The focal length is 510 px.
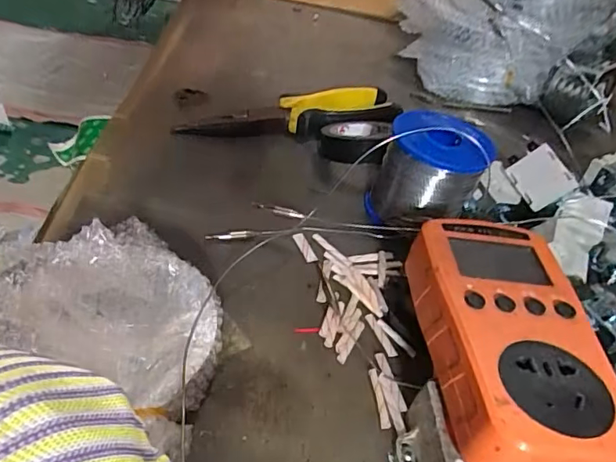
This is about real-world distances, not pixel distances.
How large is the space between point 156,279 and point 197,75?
0.351 m

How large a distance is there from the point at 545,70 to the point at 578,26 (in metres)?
0.041

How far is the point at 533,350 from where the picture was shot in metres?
0.214

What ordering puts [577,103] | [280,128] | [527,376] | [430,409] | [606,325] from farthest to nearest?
[577,103]
[280,128]
[606,325]
[430,409]
[527,376]

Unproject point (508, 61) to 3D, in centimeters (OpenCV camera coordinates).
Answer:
(18.3, -15.5, 50.4)

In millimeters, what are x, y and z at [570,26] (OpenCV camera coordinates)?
(224, -175, 477)

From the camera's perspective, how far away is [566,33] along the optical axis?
480 mm

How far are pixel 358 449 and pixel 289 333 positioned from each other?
0.071 metres

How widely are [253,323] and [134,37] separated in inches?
84.46

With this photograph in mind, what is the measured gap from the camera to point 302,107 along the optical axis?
0.427 metres

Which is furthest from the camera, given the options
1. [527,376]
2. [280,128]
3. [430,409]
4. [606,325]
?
[280,128]

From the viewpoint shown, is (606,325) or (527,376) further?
(606,325)

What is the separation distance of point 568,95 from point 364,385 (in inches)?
14.97

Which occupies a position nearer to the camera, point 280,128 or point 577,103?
point 280,128

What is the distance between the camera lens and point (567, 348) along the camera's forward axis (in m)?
0.218

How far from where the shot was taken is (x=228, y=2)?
0.623 metres

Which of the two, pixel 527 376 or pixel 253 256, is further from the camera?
pixel 253 256

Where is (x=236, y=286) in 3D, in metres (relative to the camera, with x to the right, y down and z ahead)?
(-0.043, 0.033, 0.296)

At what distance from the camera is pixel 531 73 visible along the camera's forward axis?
19.77 inches

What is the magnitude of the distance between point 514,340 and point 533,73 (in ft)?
1.187

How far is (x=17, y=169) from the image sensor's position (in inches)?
55.71

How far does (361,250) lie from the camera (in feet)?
1.105

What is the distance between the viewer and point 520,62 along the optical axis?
50.0 cm
